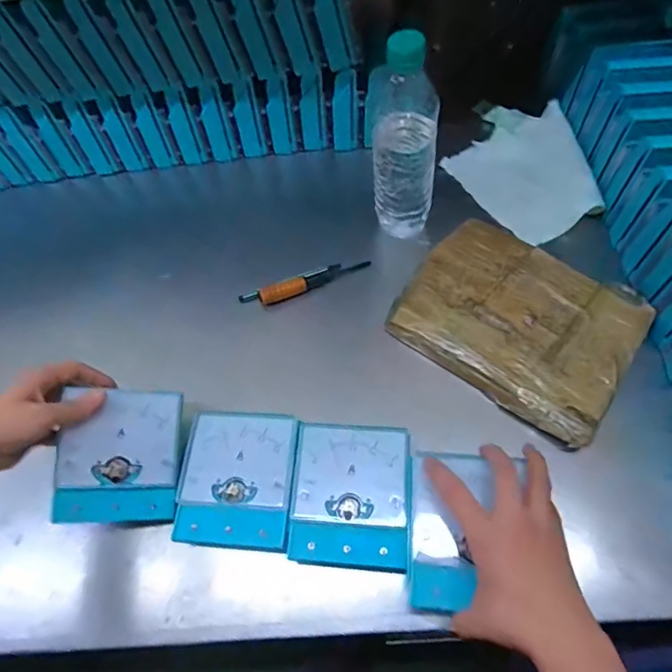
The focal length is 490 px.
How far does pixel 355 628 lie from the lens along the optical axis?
1.311 ft

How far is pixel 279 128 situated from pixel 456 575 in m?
0.562

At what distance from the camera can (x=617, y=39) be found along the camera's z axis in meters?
0.587

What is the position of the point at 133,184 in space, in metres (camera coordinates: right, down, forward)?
(-0.294, -0.220, 0.710)

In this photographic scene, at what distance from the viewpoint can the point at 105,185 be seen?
2.335 ft

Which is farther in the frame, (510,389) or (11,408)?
(510,389)

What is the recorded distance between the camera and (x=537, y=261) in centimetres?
52.3

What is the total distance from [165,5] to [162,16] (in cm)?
1.3

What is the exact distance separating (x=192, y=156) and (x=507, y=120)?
1.433 ft

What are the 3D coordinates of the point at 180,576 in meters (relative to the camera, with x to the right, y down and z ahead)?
(-0.344, 0.531, 1.077)

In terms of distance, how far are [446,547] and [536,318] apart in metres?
0.248

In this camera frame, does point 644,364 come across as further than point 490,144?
No

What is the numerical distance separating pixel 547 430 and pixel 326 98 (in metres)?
0.472

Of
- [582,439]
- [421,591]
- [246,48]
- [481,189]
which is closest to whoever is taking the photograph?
[421,591]

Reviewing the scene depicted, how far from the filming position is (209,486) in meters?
0.433

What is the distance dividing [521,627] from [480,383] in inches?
8.95

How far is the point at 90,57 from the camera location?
55.4 cm

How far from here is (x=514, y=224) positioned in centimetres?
59.9

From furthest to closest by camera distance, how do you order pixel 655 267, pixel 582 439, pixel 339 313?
pixel 339 313
pixel 655 267
pixel 582 439

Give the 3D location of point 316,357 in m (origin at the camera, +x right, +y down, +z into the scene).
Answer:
(-0.038, 0.041, 0.930)

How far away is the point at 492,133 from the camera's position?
663mm

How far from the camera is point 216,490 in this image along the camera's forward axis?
43.0cm

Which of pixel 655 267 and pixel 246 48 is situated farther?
pixel 246 48
